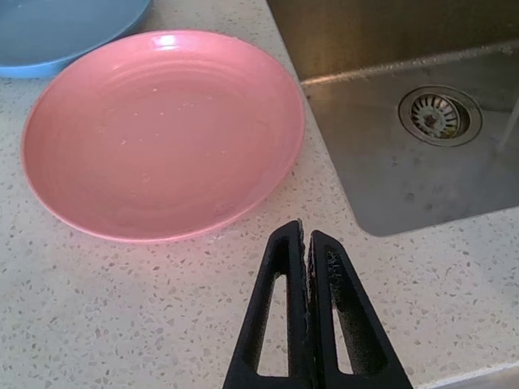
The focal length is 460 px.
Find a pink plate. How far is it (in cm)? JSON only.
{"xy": [165, 124], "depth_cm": 37.5}
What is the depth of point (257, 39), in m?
0.422
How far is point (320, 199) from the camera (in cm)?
32.9
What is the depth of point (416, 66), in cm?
68.9
